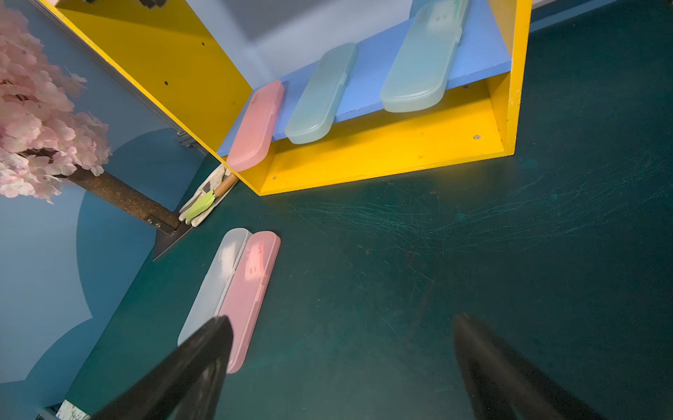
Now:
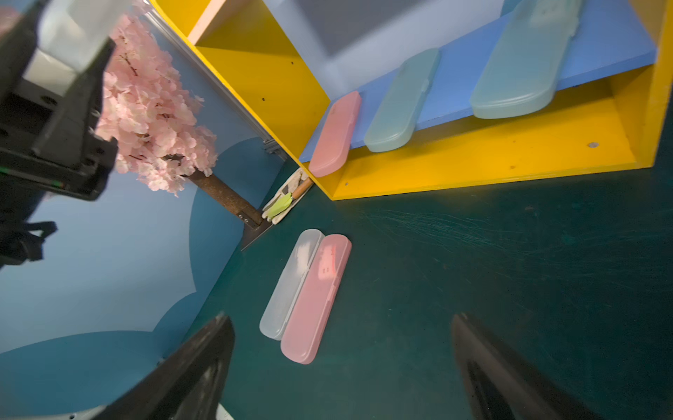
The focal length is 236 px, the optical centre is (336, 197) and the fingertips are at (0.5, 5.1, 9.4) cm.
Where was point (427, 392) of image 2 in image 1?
[352, 372]
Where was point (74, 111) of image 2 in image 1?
out of view
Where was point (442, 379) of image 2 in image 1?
[365, 357]
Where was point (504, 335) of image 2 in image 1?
[415, 306]
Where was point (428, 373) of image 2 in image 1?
[353, 353]
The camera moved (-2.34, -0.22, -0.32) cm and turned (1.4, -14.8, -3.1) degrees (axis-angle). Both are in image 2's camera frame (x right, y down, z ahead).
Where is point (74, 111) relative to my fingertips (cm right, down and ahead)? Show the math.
Match in image 1: out of view, so can't triangulate
Depth by eye ≈ 16.8 cm
Right of the camera ≈ -18.8 cm
Down from the camera ≈ -5.7 cm
From the fingertips = (right, down, depth) − fingertips = (-18.8, -5.7, 16.8) − (0.5, 5.1, 9.4) = (-19.3, -10.8, 7.4) cm
Between the fingers? no
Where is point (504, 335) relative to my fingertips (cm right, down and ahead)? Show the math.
Match in image 1: (415, 306)
Lens distortion: small
With the camera's turn undone = (415, 306) rotated by (-1.4, 14.8, 3.1) degrees = (485, 335)
Parallax in x = 485 − 504 = -19 px
Pixels from centre = 485 − 336 = 149 px
Depth = (focal length × move right − pixels from centre × move ahead) ÷ parallax = (236 × (-2.34) − 149 × (-0.32)) ÷ (-19) = (-552.24 − (-47.68)) ÷ (-19) = -504.56 ÷ (-19) = 26.6 cm
Right of the camera ≈ 19.0 cm
Down from the camera ≈ 14.7 cm
From the fingertips = (right, down, depth) − fingertips = (19.0, 14.7, 26.6) − (0.5, 5.1, 9.4) = (18.5, 9.6, 17.2) cm
Between the fingers? no
